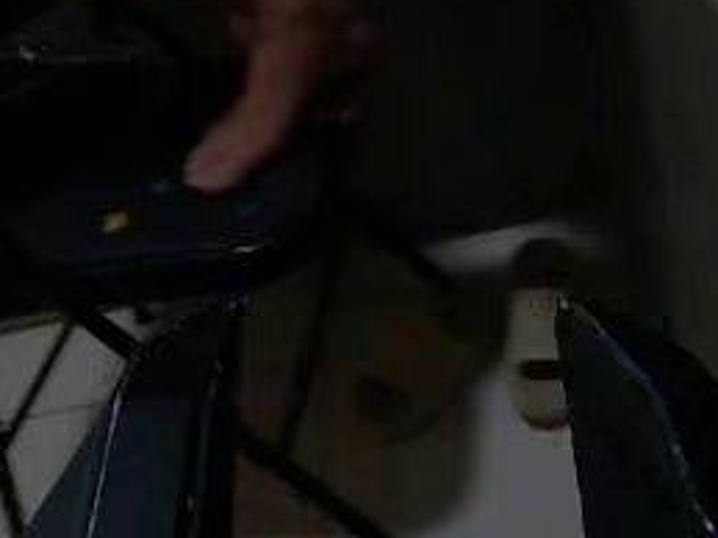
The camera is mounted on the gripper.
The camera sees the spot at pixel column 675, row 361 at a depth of 3.8 inches.
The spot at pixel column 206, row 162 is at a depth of 39.2 inches.
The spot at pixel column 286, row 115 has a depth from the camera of 38.9 inches.
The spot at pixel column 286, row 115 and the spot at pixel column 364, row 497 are 16.1 inches apart.
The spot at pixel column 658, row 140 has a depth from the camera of 35.1 inches.
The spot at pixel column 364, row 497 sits 45.6 inches from the camera.
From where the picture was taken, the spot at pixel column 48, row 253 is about 37.6 inches away.
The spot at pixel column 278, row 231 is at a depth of 36.5 inches.
